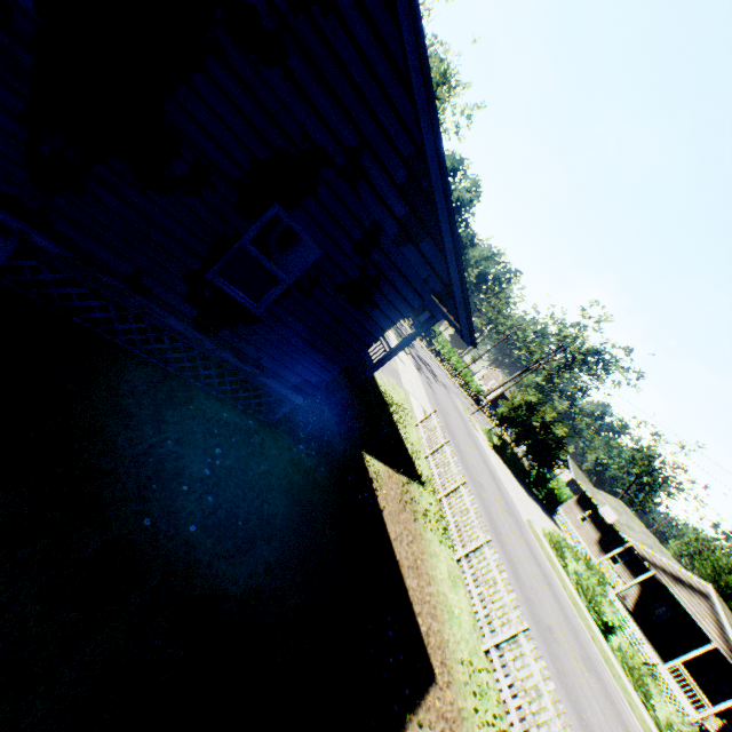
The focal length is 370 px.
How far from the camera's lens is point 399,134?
5.18m

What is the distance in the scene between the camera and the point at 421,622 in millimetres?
7668

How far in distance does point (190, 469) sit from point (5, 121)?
15.5 feet

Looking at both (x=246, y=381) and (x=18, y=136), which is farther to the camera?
(x=246, y=381)

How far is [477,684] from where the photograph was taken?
779 cm

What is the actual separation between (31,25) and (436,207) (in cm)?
489

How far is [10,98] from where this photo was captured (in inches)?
156

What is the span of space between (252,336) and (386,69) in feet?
14.4

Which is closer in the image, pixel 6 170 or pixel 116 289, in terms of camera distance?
pixel 6 170

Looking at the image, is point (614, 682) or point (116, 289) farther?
point (614, 682)

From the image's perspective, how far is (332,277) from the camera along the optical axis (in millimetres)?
6242

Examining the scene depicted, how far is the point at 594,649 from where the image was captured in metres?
17.4

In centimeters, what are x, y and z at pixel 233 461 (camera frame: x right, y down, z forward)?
(-230, 166, 638)

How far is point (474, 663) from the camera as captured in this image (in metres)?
8.24

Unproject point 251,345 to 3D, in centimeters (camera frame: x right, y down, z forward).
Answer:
(-208, -36, 664)

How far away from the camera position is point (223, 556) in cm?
499

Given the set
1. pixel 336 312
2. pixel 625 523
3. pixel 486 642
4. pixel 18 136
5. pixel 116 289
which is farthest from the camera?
pixel 625 523

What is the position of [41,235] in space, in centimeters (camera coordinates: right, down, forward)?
(-422, -171, 477)

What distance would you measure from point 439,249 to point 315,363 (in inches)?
124

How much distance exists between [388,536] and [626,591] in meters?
35.5

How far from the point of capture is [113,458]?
4.69 m

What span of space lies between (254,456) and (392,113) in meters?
6.03

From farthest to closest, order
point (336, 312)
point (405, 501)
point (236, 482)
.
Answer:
point (405, 501)
point (336, 312)
point (236, 482)
